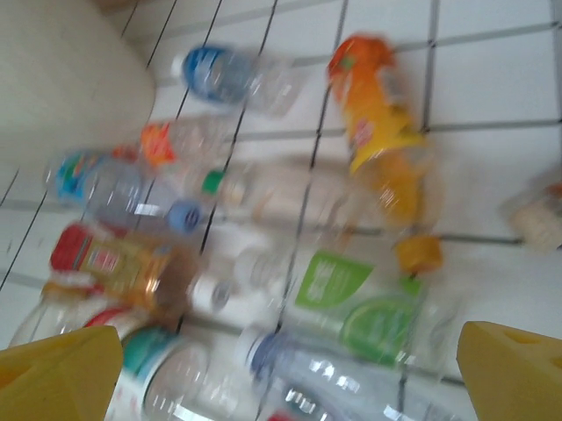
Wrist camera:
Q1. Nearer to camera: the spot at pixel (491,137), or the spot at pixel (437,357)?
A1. The spot at pixel (437,357).

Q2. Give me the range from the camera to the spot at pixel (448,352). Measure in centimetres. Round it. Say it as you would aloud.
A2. Twenty-three centimetres.

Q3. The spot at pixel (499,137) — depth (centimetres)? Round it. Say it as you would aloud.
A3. Twenty-eight centimetres.

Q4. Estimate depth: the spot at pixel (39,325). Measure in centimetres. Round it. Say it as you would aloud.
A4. Thirty-nine centimetres.

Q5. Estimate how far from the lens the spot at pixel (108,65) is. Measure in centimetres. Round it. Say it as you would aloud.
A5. Forty centimetres.

